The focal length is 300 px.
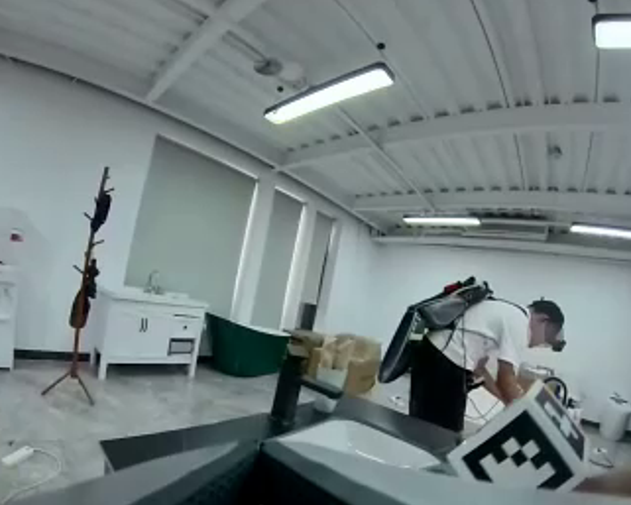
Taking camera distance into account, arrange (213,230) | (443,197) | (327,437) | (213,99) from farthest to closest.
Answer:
(443,197) → (213,230) → (213,99) → (327,437)

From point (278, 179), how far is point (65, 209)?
9.320 ft

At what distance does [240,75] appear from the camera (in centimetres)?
252.3

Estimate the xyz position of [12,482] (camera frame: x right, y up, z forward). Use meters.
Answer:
(-1.256, -0.945, 0.610)

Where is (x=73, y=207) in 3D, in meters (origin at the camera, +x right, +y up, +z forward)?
(-2.170, 0.497, 2.185)

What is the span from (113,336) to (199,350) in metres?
1.246

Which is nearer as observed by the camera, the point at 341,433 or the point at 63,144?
the point at 341,433

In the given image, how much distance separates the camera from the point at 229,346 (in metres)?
3.071

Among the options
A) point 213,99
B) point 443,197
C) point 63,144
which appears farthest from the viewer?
point 443,197

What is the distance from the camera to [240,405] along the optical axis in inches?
90.88

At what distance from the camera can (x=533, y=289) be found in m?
4.161

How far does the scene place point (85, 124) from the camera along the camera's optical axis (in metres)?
2.241

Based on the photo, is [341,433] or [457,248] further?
[457,248]

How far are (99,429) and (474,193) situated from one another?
4.887 m

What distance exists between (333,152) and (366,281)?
8.977 feet

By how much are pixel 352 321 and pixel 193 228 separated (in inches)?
127.50

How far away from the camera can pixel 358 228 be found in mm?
5482

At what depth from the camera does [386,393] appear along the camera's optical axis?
3.663 metres

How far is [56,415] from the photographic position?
1.226 m

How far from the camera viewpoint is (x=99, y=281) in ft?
7.755

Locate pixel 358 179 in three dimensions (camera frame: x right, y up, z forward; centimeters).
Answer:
(66.2, 110.4, 456.1)

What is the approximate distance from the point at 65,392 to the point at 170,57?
9.568ft

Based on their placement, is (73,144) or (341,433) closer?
(341,433)
